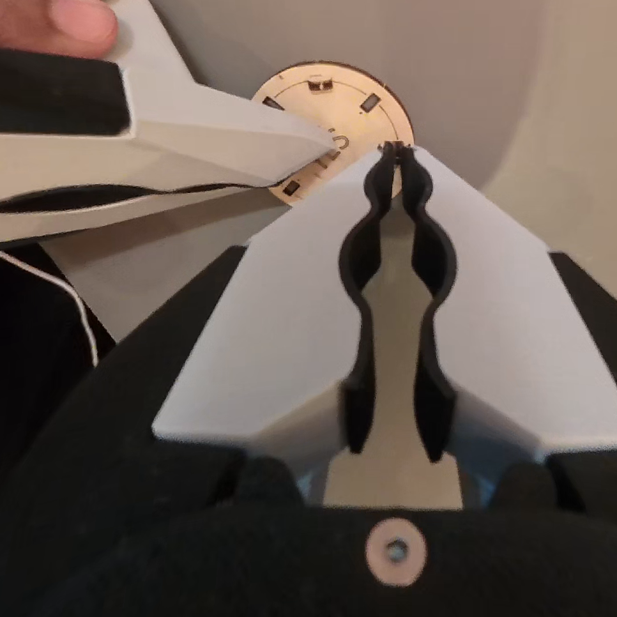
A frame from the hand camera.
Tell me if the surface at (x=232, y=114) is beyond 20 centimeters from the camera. no
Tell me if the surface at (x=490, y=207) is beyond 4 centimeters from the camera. yes
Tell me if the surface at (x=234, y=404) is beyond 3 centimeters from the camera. yes
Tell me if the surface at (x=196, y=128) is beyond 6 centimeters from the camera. yes
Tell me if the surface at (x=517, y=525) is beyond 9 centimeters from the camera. no
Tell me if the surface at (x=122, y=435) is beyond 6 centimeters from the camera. yes
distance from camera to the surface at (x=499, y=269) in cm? 8.6
